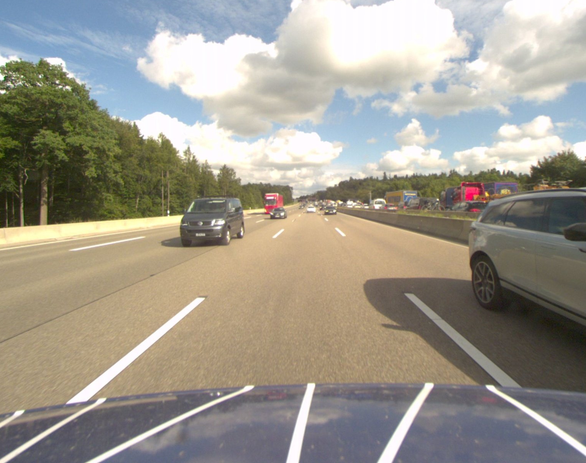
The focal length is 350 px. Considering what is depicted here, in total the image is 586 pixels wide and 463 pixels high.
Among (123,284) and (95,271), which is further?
(95,271)

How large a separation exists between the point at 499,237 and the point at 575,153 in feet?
201

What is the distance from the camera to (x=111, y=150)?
45743 mm

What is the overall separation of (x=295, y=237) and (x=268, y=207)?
50.5 m

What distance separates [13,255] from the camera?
14466 mm

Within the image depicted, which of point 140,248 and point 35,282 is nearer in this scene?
point 35,282

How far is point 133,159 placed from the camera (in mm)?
70854

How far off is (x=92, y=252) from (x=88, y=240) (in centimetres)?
634

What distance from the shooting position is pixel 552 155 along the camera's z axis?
4879 centimetres

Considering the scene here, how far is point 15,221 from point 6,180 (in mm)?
7986

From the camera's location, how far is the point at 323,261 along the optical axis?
1025cm

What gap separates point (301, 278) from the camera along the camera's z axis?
8.22 meters

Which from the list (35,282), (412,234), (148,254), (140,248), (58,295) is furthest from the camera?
(412,234)

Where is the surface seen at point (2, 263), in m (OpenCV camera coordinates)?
(-9.58, 1.03, 12.25)

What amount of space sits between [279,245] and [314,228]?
9586 millimetres

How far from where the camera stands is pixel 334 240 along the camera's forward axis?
1631 centimetres

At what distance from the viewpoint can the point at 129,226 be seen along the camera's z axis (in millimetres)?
28211

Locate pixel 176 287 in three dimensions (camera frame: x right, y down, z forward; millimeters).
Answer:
(-2458, 1170, 7705)

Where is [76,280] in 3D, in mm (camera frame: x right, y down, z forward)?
(-5231, 1166, 8901)

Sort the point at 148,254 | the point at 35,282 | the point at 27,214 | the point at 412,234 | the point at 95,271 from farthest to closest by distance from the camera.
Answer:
1. the point at 27,214
2. the point at 412,234
3. the point at 148,254
4. the point at 95,271
5. the point at 35,282

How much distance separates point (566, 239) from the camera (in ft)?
14.4

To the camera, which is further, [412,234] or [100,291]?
[412,234]

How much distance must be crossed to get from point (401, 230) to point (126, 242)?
15.1 meters
